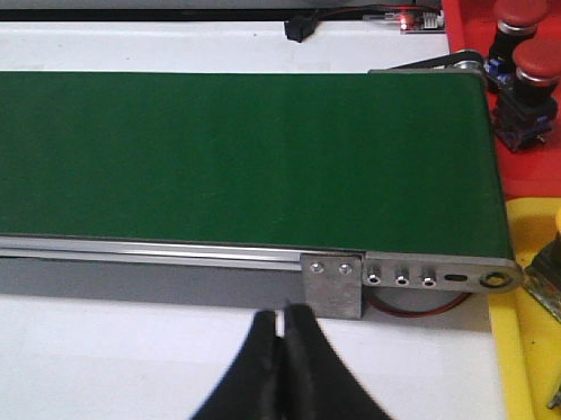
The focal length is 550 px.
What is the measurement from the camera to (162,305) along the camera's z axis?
0.370 meters

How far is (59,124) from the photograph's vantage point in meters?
0.383

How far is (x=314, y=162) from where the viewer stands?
1.112 ft

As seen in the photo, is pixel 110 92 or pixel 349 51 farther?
pixel 349 51

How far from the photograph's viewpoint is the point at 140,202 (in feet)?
1.089

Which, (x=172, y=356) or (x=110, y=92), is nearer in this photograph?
(x=172, y=356)

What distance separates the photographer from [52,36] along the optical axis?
0.577 metres

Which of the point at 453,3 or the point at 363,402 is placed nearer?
the point at 363,402

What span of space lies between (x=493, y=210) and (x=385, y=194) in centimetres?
5.9

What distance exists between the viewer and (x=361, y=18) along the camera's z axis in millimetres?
549

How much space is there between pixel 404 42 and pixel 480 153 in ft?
0.732

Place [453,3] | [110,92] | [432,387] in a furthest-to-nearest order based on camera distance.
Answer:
[453,3] > [110,92] > [432,387]

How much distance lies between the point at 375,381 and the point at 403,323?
41 mm

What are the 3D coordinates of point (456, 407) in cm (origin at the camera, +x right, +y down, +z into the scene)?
(9.8, 10.9, 31.3)

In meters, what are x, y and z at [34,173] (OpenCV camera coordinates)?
(-0.157, -0.023, 0.355)

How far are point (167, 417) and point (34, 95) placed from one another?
9.70 inches

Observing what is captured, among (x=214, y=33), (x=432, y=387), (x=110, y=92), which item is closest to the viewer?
(x=432, y=387)

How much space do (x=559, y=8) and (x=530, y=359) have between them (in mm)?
342

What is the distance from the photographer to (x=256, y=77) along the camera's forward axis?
0.394m

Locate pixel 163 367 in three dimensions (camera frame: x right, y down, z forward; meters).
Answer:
(-0.072, 0.097, 0.343)

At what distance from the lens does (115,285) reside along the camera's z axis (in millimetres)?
384

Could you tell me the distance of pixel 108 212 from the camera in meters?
0.329
